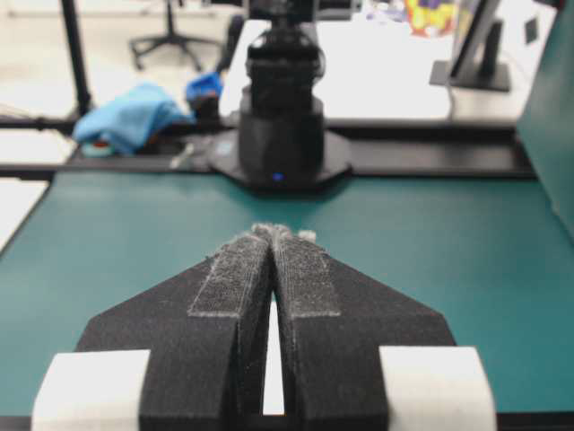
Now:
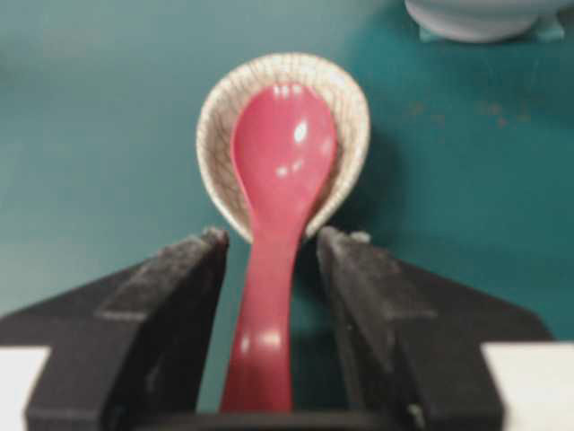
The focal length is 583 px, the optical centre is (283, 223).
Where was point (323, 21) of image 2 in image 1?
out of view
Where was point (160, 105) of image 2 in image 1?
out of view
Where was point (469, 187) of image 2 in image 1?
out of view
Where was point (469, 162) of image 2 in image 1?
out of view
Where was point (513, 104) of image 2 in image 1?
out of view
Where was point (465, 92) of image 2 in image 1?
out of view
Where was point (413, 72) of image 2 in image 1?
out of view
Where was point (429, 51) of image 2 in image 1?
out of view
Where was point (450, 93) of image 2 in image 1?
out of view
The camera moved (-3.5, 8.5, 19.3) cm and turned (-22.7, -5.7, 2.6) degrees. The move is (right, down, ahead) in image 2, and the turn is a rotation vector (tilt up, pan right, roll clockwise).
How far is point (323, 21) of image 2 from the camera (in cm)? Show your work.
In image 1: out of view, so can't triangulate
Estimated depth ~ 29.1 cm
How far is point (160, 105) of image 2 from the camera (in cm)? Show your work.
In image 1: out of view, so can't triangulate
Estimated depth ~ 26.4 cm
